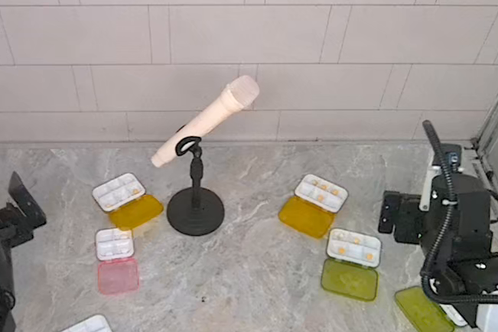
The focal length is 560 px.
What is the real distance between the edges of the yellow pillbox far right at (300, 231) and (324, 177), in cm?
13.0
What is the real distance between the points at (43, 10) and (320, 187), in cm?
63.1
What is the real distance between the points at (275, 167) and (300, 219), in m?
0.14
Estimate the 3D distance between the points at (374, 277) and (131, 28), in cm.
63.7
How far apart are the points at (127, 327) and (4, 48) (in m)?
0.58
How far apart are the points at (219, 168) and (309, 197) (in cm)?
19.7
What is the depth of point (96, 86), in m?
1.15
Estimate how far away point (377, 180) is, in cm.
117.2
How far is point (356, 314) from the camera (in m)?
0.97
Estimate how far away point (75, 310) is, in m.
0.97
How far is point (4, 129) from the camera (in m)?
1.24
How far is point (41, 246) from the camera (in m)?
1.05
